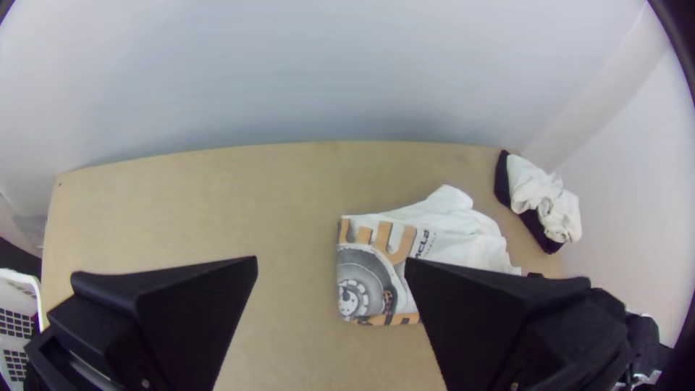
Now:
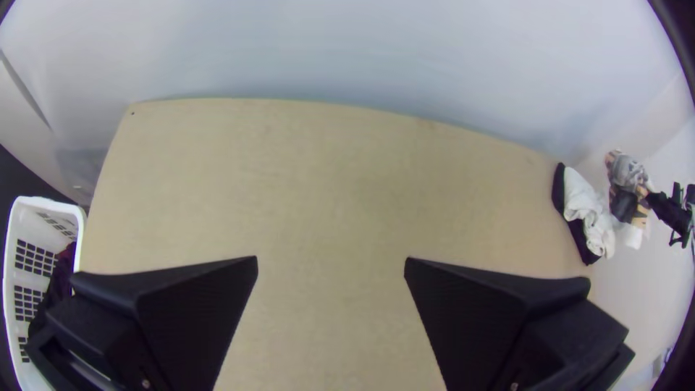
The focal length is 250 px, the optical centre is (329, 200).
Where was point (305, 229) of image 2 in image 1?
hidden
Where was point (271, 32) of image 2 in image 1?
[142, 92]
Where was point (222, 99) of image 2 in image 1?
[123, 162]
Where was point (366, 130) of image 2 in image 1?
[253, 169]
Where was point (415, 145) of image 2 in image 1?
[308, 174]
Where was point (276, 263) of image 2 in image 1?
hidden
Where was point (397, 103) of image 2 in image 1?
[290, 130]
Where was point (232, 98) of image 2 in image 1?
[131, 159]
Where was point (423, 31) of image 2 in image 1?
[290, 49]
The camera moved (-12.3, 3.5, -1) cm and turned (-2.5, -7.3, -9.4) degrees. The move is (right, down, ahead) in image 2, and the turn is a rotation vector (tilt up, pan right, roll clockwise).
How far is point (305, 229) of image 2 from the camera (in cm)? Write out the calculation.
Match in image 1: hidden, so can't triangulate
Estimated depth ≈ 32.7 cm
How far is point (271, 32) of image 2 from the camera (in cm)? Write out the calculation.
Match in image 1: (142, 92)
Lens distortion: too large to triangulate
Estimated depth ≈ 29.5 cm
